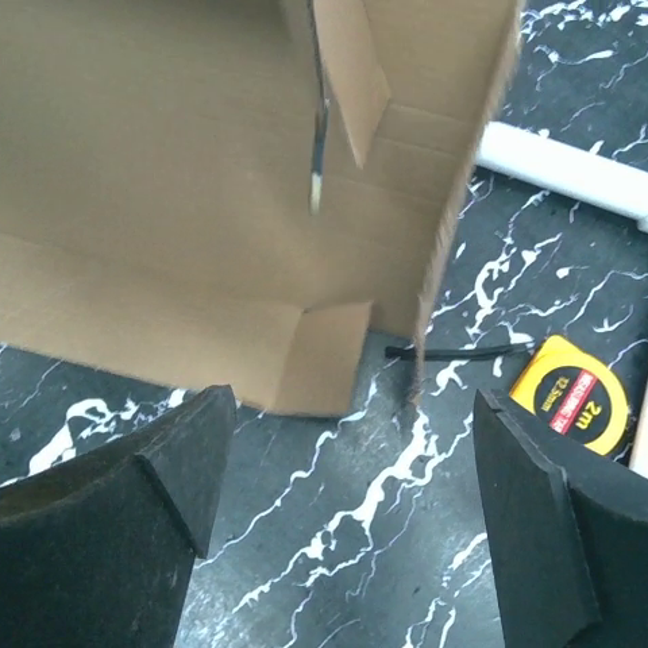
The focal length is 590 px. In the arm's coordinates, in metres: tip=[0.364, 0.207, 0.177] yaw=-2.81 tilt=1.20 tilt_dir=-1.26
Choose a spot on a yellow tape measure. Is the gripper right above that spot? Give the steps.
Yellow tape measure: pixel (567, 390)
Going straight down, the gripper lands at: (349, 463)
Gap right in the image ~ 0.110 m
Gap up in the image ~ 0.033 m
Image right, in the arm's axes = (cos(yaw), sin(yaw)) = (cos(-2.81), sin(-2.81)) = (-0.946, -0.326)
Image up, in the arm's axes = (-sin(yaw), cos(yaw)) = (0.326, -0.946)
Move = gap right * image right + gap up * image up = 0.110 * (-0.946, -0.326) + 0.033 * (0.326, -0.946) = (-0.093, -0.067) m
Goal = tip + move = (0.364, 0.207) + (-0.093, -0.067) = (0.271, 0.140) m
Distance to move = sqrt((-0.093)**2 + (-0.067)**2) = 0.115 m
Lined up (within 0.02 m)? 0.115 >= 0.02, so no
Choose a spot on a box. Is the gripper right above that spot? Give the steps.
Box: pixel (43, 230)
Going straight down, the gripper lands at: (349, 463)
Gap right in the image ~ -0.163 m
Gap up in the image ~ 0.121 m
Image right, in the arm's axes = (cos(yaw), sin(yaw)) = (cos(-2.81), sin(-2.81)) = (-0.946, -0.326)
Image up, in the arm's axes = (-sin(yaw), cos(yaw)) = (0.326, -0.946)
Move = gap right * image right + gap up * image up = -0.163 * (-0.946, -0.326) + 0.121 * (0.326, -0.946) = (0.194, -0.061) m
Goal = tip + move = (0.364, 0.207) + (0.194, -0.061) = (0.558, 0.146) m
Distance to move = sqrt(0.194**2 + (-0.061)**2) = 0.203 m
Lined up (within 0.02 m)? 0.203 >= 0.02, so no
